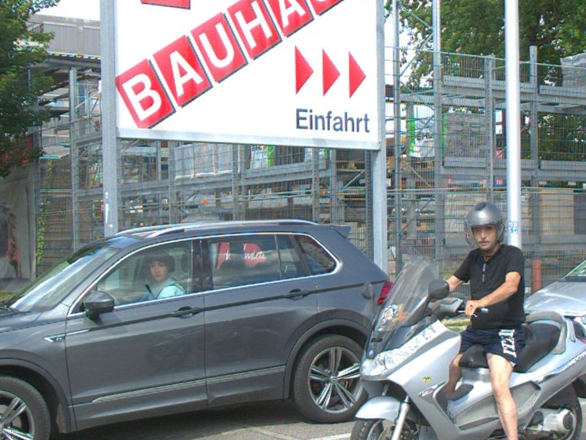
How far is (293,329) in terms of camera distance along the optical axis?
832 cm

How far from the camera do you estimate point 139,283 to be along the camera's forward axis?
30.3ft

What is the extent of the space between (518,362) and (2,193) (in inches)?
974

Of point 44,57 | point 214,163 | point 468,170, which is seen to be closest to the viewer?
point 468,170

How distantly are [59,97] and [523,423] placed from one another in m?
24.6

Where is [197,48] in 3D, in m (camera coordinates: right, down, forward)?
(-1.19, -2.02, 12.99)

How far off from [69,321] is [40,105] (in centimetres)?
2284

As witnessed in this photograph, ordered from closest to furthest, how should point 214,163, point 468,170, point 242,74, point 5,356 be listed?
point 5,356 → point 242,74 → point 468,170 → point 214,163

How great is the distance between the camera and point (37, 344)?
737 centimetres

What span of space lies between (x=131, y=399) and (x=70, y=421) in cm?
49

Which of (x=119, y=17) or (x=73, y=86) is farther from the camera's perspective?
(x=73, y=86)

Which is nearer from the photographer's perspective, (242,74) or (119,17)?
(119,17)

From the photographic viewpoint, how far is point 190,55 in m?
13.0

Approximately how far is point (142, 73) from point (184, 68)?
60 centimetres

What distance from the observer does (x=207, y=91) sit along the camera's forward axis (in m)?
13.1

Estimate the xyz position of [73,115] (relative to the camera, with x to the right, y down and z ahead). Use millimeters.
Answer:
(-5554, -2503, 26476)

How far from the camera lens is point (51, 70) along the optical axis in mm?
31253

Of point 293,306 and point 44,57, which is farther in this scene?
point 44,57

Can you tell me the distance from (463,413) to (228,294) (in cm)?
231

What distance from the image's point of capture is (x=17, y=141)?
2638 cm

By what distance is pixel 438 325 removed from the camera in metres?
6.25

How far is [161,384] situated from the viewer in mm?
7812

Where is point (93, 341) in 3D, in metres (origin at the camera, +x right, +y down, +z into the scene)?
(-1.47, 0.85, 7.63)
